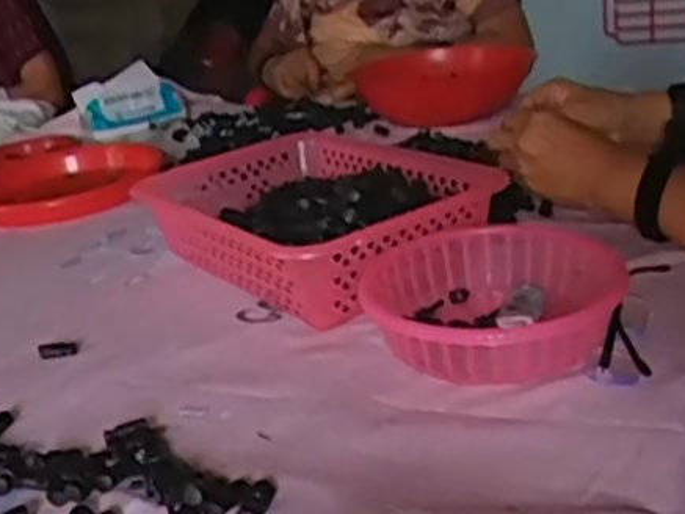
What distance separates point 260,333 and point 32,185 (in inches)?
22.30

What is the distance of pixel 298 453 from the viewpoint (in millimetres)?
508

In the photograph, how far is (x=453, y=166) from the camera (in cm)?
73.9

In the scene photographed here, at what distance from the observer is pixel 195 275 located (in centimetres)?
78.0

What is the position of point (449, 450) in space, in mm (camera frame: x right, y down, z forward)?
(58, 106, 507)

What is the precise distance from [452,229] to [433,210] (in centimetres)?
2.9

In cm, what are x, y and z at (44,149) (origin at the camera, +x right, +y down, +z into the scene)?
(-40.1, -14.4, 122.2)

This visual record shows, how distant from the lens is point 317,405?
0.559 m

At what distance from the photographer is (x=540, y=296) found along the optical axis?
25.43 inches

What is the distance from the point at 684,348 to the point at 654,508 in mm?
150

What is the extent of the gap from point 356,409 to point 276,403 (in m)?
0.056

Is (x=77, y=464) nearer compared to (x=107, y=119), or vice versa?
(x=77, y=464)

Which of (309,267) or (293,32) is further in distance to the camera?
(293,32)

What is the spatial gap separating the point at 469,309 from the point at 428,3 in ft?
2.656

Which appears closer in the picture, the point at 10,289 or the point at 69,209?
the point at 10,289

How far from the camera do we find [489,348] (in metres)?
0.534

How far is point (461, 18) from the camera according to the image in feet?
4.421

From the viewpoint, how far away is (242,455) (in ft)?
1.721

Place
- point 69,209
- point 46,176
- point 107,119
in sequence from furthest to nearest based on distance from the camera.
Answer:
point 107,119 > point 46,176 > point 69,209

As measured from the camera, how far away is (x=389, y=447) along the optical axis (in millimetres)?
510

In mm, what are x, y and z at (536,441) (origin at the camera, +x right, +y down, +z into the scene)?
(107, 101, 510)

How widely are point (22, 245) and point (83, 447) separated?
0.407m

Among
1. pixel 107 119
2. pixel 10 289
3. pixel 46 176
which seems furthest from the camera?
pixel 107 119
